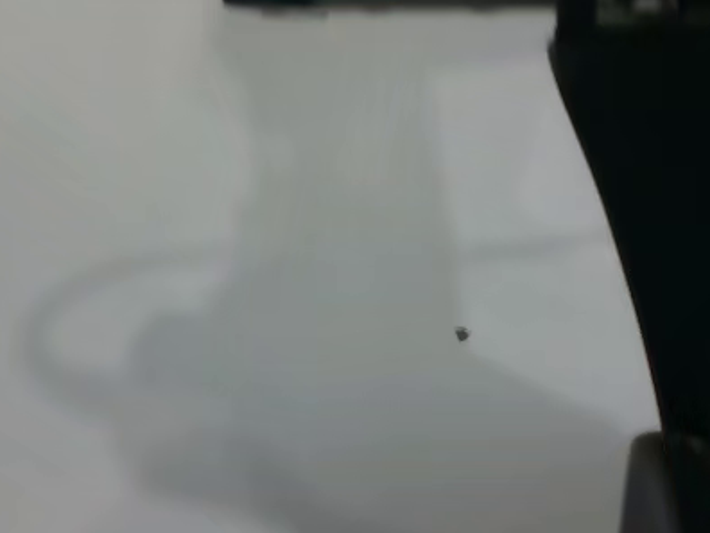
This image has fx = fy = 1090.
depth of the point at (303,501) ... 31.0 cm
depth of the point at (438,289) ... 34.3 cm
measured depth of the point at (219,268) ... 33.7 cm
